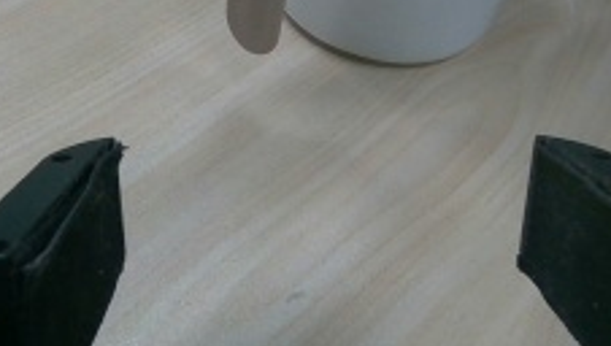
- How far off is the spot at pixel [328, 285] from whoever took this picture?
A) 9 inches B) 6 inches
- B)
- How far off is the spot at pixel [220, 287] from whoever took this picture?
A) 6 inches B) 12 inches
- A)
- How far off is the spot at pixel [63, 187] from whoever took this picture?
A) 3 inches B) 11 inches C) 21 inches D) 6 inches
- A)
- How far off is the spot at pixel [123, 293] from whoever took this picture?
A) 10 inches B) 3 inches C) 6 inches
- C)
